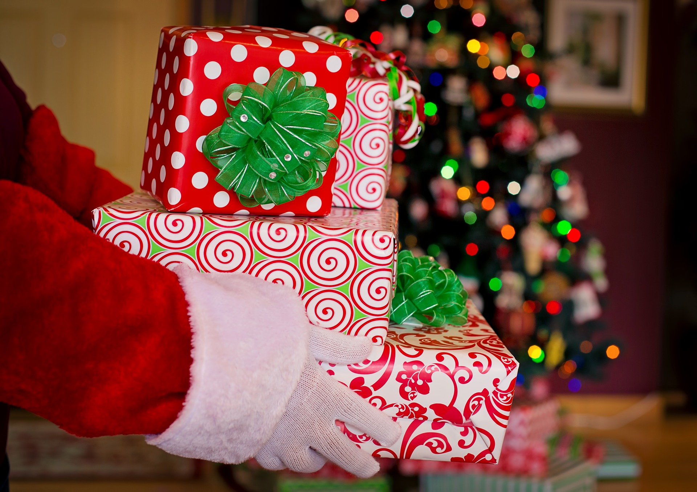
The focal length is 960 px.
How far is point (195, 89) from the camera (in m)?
0.934
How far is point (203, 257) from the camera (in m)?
0.943
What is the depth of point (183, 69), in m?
0.931
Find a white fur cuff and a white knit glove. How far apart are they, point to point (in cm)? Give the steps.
White fur cuff: at (236, 365), depth: about 82.1 cm
White knit glove: at (322, 412), depth: about 88.0 cm
Offset in the image plane: about 8.8 cm
Depth offset = 88.0 - 82.1 = 5.9 cm
Total distance = sqrt(offset in the image plane^2 + depth offset^2) = sqrt(8.8^2 + 5.9^2) = 10.6 cm
